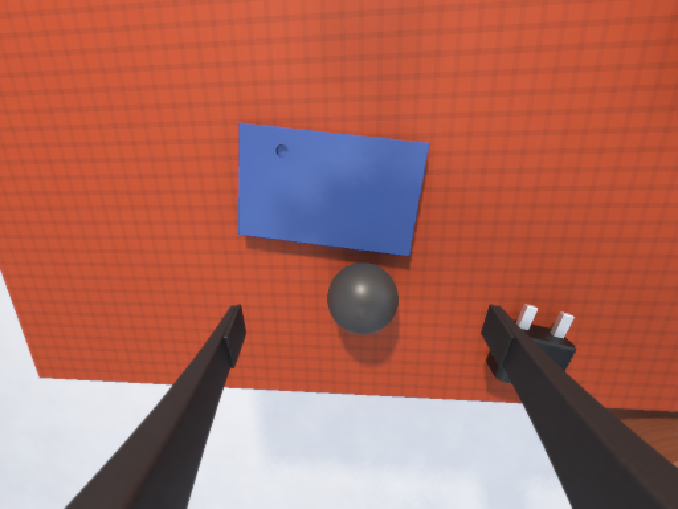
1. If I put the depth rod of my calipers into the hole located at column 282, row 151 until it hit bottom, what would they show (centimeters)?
0.3
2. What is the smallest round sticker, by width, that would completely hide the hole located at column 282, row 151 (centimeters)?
0.7
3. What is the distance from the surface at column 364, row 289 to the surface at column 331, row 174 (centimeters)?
6.8
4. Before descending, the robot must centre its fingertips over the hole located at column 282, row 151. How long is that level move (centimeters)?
7.6
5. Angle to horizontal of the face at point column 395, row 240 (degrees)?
0
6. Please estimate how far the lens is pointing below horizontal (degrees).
72
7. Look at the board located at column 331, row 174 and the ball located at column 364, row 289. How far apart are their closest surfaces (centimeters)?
0.7
